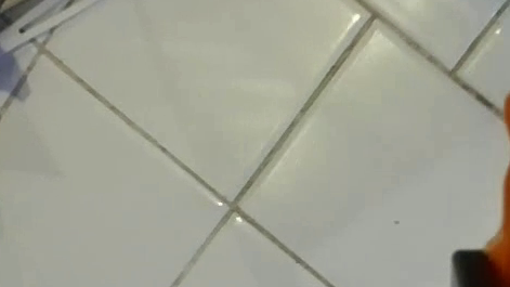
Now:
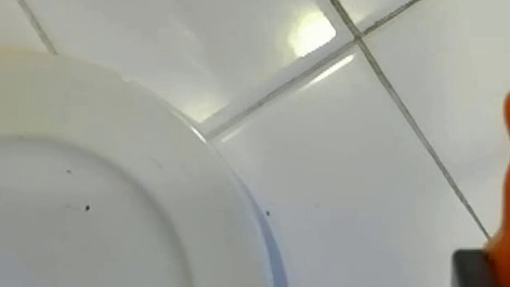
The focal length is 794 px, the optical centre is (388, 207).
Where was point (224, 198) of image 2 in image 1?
out of view
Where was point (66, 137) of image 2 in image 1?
out of view
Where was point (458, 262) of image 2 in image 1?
on the gripper
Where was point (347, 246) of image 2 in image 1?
out of view
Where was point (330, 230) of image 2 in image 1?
out of view
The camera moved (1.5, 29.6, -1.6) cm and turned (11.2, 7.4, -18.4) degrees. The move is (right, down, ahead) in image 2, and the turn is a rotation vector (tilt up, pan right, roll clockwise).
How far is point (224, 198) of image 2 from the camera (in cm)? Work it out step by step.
Match in image 1: out of view, so can't triangulate
Depth by eye: about 31.1 cm
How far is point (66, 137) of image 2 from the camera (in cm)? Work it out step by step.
Match in image 1: out of view, so can't triangulate
Depth by eye: about 31.7 cm
